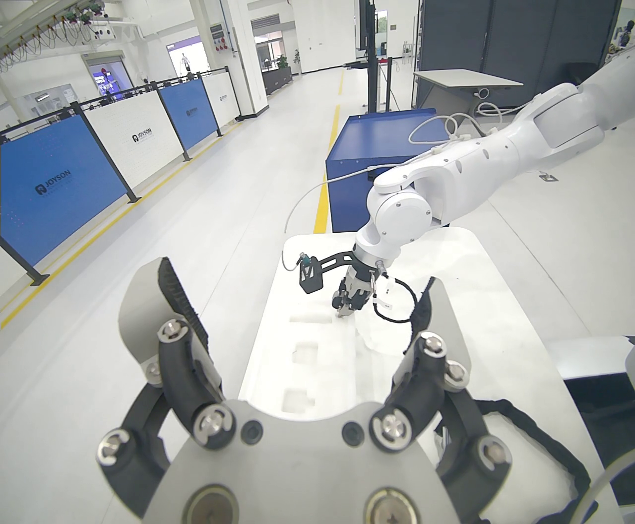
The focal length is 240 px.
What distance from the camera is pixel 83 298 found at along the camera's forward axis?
1734 mm

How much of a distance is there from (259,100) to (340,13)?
3.26m

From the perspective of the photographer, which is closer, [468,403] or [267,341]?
[468,403]

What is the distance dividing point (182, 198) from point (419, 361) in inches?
126.33

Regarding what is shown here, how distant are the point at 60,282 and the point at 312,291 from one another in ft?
8.68

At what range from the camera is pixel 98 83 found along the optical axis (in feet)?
15.39

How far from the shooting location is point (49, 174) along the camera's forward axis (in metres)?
2.08

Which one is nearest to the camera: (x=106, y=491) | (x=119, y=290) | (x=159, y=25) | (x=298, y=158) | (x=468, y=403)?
(x=468, y=403)

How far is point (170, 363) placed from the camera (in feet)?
0.24

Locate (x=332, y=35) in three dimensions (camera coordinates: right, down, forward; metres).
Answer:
(0.774, -6.165, 6.018)

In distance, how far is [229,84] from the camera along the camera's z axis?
5.02 metres

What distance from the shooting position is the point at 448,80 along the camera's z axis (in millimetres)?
2036

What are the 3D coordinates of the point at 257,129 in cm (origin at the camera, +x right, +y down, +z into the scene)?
(-92.5, -272.0, 464.8)

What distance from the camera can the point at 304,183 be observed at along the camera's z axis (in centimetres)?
252.0

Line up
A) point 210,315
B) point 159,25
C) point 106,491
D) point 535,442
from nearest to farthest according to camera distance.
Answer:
1. point 535,442
2. point 106,491
3. point 210,315
4. point 159,25

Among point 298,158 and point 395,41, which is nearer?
point 298,158

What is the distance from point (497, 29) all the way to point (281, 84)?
5458mm

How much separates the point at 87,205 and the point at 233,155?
2031 mm

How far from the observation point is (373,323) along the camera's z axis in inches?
21.24

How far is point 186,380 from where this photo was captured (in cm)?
7.0

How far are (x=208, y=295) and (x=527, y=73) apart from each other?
4.80 metres

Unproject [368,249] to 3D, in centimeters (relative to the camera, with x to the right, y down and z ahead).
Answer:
(10.4, -2.6, 38.0)
